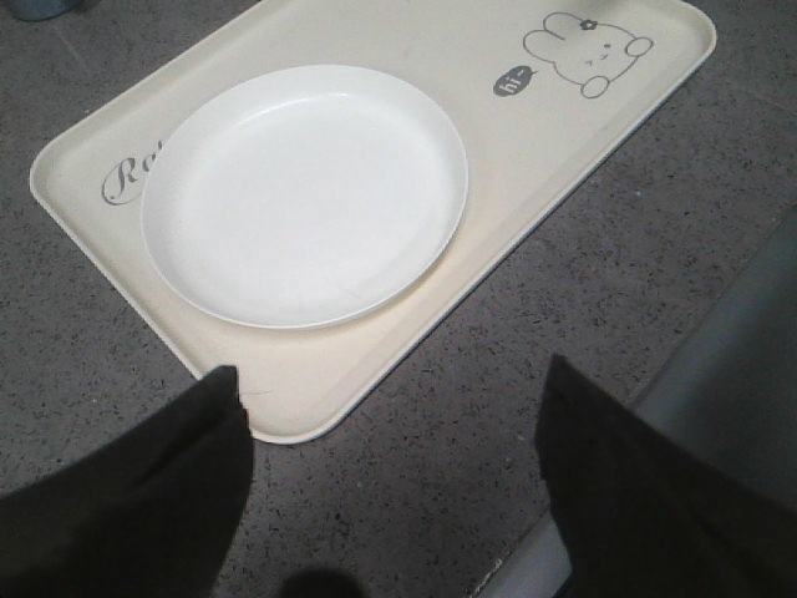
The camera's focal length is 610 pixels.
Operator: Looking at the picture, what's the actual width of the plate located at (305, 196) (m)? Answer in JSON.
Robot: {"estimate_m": 0.187}
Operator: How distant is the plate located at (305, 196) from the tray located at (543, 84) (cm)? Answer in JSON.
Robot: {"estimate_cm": 16.8}
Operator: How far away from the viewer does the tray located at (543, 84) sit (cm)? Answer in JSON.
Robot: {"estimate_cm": 39.2}
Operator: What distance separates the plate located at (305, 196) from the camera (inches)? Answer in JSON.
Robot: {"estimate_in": 14.3}
